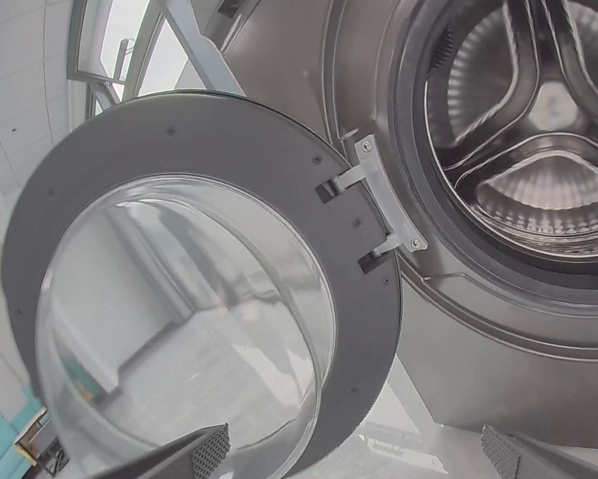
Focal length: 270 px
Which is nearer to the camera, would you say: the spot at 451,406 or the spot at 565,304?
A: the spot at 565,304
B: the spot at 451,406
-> A
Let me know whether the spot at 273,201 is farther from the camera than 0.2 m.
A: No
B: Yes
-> B
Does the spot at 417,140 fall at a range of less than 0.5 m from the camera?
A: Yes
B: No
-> A
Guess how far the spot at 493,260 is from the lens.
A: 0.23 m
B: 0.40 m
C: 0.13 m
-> A
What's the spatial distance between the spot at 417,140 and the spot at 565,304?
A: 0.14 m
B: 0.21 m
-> B
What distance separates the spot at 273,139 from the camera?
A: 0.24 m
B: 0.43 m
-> A
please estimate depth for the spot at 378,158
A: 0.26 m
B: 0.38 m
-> A
